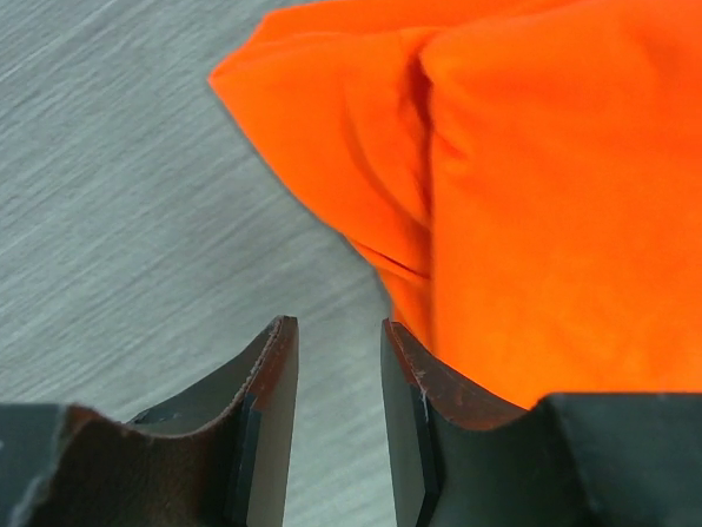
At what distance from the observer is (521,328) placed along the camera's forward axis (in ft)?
0.527

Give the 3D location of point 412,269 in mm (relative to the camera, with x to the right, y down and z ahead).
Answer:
(24, 2, 179)

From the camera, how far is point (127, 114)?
0.210 meters

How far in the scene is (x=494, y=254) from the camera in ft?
0.522

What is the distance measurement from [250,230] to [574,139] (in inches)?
5.20

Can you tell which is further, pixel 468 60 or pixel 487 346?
pixel 487 346

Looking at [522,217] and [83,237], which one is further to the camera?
[83,237]

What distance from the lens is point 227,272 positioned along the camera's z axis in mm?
207

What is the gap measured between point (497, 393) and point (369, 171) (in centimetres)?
9.3

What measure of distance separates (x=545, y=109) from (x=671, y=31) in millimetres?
41

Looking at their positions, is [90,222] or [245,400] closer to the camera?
[245,400]

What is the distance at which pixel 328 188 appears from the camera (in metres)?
0.183

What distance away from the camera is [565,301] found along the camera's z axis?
15.8 centimetres

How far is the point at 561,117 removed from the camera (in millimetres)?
150

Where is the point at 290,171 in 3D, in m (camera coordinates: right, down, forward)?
(-0.024, -0.037, 0.186)

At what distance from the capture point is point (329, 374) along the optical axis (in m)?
0.204

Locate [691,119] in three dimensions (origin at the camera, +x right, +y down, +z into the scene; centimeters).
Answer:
(10.8, -4.5, 14.6)

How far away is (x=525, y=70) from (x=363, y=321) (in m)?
0.114

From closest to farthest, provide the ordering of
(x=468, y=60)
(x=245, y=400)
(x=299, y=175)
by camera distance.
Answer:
(x=245, y=400), (x=468, y=60), (x=299, y=175)

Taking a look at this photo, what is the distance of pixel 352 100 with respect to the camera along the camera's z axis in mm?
162

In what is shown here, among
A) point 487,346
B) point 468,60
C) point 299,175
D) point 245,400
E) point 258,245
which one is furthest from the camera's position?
point 258,245

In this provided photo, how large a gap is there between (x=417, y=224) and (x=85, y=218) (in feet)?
0.507

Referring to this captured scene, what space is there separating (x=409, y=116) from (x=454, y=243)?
4.7cm
